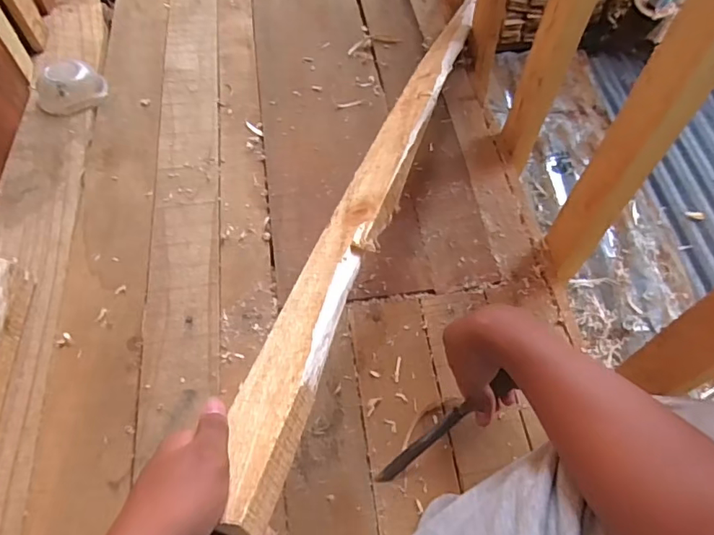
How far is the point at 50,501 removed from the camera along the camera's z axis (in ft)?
1.70

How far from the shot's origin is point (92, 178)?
728mm

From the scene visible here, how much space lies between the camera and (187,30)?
2.987 ft

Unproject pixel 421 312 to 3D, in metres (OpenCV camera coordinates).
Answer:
(0.080, 0.055, 0.637)

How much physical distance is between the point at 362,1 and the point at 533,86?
441mm

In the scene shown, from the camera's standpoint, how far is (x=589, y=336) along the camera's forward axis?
3.841ft

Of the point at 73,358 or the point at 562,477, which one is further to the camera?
the point at 73,358

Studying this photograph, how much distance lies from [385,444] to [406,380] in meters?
0.07

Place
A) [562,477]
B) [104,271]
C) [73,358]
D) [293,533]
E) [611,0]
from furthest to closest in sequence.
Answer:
1. [611,0]
2. [104,271]
3. [73,358]
4. [293,533]
5. [562,477]

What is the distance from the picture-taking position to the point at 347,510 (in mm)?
524

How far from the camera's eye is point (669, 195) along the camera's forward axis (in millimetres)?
1371

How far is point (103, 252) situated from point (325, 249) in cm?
33.4

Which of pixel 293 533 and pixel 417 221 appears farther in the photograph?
pixel 417 221

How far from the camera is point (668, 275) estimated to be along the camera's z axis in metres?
1.19

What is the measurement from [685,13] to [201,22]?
2.537 ft

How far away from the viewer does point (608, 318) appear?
1.17 metres

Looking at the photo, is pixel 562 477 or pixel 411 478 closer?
pixel 562 477

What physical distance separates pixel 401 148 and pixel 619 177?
0.776 ft

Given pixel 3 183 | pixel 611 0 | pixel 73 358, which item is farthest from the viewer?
pixel 611 0

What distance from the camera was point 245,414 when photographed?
1.267ft

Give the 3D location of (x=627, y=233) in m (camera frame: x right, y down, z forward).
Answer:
(0.648, -0.081, 1.234)

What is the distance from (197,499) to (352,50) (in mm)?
770

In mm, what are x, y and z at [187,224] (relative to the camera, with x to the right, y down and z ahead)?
(-222, -56, 692)
